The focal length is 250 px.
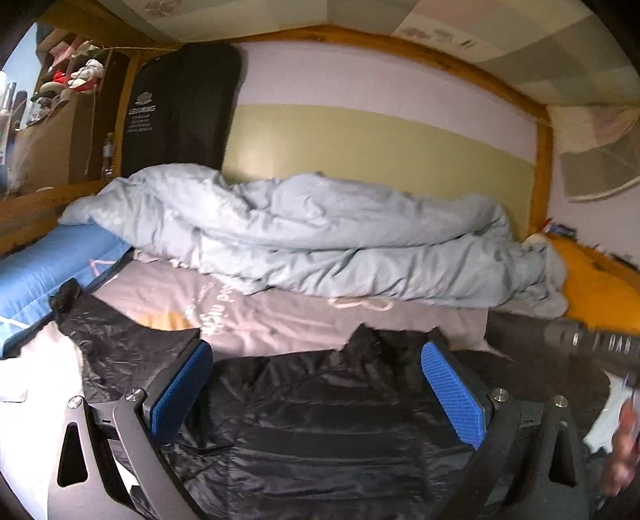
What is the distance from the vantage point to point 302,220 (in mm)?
585

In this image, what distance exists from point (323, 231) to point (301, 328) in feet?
0.734

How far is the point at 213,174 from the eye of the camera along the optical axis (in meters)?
0.604

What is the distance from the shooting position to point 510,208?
0.946 metres

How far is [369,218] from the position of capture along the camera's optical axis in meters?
0.594

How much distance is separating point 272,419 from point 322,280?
0.371m

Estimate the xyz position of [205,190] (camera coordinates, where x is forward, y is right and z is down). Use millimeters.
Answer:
(570, -289, -178)

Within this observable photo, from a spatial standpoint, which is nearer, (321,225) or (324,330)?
(324,330)

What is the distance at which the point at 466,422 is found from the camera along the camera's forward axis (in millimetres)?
59

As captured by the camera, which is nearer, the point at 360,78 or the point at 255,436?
the point at 255,436

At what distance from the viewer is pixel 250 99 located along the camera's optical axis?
80.5 cm

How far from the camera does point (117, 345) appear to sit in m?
0.282

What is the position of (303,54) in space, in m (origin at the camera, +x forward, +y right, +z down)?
(0.746, -0.065, -0.823)

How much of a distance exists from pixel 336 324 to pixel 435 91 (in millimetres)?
1006

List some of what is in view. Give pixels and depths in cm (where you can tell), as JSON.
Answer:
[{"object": "bed", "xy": [278, 319], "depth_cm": 47.5}, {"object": "blue pillow", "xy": [42, 270]}, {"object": "black puffer jacket", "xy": [318, 421], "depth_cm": 24.5}, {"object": "orange pillow", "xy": [599, 287]}, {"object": "rumpled pale blue duvet", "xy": [318, 234], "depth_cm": 56.3}]

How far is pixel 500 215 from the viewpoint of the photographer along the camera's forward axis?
2.686 feet

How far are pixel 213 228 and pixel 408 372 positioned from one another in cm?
52.2

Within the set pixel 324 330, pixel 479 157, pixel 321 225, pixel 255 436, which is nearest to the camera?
pixel 255 436
